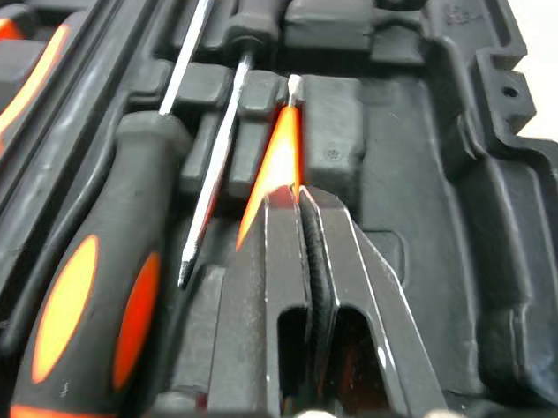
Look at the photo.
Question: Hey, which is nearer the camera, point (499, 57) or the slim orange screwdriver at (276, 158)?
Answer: The slim orange screwdriver at (276, 158)

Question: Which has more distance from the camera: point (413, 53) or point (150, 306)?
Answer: Point (413, 53)

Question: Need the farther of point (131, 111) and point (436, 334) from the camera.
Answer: Point (131, 111)

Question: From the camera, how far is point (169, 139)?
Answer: 0.11 metres

